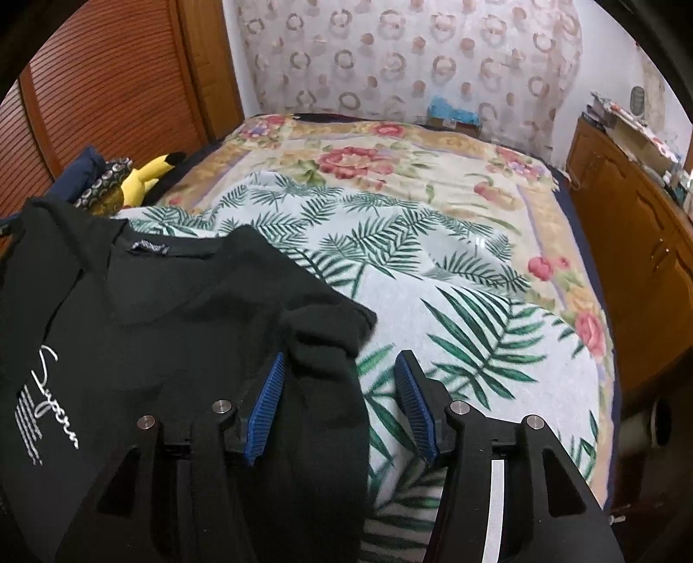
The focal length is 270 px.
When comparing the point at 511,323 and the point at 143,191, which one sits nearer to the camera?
the point at 511,323

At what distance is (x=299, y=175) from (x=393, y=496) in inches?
31.94

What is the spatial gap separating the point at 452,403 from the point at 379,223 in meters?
0.41

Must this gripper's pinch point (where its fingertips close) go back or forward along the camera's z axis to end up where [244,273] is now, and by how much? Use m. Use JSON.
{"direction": "forward", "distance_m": 0.022}

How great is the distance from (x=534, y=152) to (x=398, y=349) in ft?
6.20

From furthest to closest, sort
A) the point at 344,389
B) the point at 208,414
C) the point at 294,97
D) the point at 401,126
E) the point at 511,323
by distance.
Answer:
the point at 294,97, the point at 401,126, the point at 511,323, the point at 344,389, the point at 208,414

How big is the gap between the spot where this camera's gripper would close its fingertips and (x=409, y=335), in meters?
0.04

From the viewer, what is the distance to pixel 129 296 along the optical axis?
0.539 feet

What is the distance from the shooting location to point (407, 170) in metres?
0.76

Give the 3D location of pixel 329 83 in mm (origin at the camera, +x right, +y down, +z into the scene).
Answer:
(-65, -1387, 1434)

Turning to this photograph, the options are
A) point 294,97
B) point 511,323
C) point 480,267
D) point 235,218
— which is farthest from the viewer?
point 294,97

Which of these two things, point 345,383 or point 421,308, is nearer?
point 345,383

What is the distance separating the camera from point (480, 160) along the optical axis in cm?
79.9

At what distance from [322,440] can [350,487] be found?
0.079 ft

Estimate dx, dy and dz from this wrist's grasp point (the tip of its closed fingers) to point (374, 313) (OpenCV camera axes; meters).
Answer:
(0.018, -0.022, 0.013)

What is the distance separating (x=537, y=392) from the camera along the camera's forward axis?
4.13 inches

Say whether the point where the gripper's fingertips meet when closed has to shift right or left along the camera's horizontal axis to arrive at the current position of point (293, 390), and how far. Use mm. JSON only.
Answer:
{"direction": "left", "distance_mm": 21}

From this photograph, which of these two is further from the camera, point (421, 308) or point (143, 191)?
point (143, 191)

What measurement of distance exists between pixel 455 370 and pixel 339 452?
2.71 inches

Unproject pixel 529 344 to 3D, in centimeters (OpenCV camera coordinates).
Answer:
(10.9, 3.3, 12.2)

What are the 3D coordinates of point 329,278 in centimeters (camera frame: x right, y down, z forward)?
(-0.6, -0.6, 16.2)

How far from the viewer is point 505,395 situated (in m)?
0.11

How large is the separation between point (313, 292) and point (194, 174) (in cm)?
91.8

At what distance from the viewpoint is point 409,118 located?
1.47 m

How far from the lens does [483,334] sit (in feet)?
0.43

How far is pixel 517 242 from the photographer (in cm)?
54.2

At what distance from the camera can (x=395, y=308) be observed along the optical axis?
14.5 centimetres
